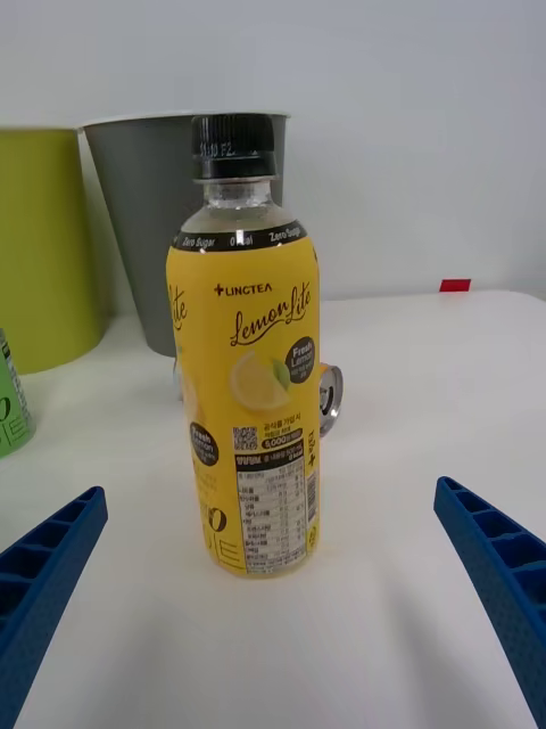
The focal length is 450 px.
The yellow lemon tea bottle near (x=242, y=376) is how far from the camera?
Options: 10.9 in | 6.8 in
6.8 in
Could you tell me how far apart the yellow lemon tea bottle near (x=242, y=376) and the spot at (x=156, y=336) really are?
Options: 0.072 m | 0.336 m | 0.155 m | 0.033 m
0.336 m
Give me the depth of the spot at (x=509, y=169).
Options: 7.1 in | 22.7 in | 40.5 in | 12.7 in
22.7 in
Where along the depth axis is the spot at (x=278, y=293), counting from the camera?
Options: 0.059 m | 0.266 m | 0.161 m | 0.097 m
0.161 m
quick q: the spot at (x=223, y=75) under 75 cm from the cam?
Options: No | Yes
Yes
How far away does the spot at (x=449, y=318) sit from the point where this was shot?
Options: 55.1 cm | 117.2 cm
55.1 cm
